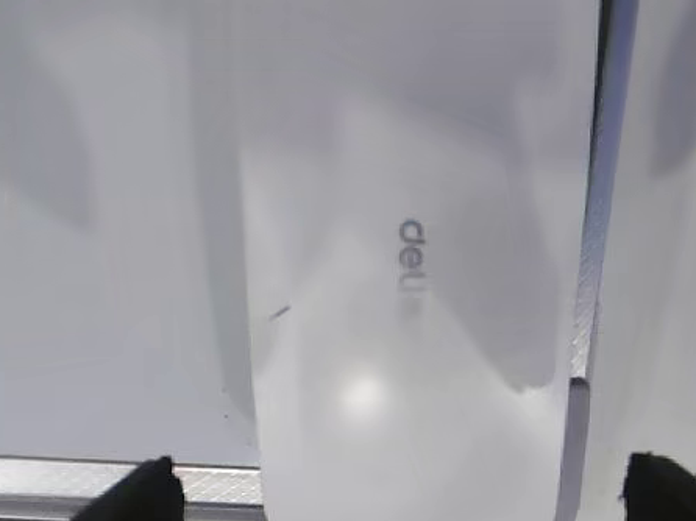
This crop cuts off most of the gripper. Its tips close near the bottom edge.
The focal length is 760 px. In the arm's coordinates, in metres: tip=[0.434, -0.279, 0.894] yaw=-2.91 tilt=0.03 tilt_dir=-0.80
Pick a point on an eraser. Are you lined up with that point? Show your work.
Eraser: at (404, 357)
Where the gripper would land: (399, 377)
Gap right in the image: about 0.001 m
Gap up in the image: about 0.005 m
Image right, in the arm's axes = (cos(yaw), sin(yaw)) = (cos(-2.91), sin(-2.91)) = (-0.973, -0.230)
Image up, in the arm's axes = (-sin(yaw), cos(yaw)) = (0.230, -0.973)
Move = gap right * image right + gap up * image up = 0.001 * (-0.973, -0.230) + 0.005 * (0.230, -0.973) = (0.000, -0.005) m
Target = tip + move = (0.434, -0.279) + (0.000, -0.005) = (0.434, -0.284) m
Length of the move = sqrt(0.000^2 + (-0.005)^2) = 0.005 m
Lined up (within 0.02 m)? 0.005 < 0.02, so yes
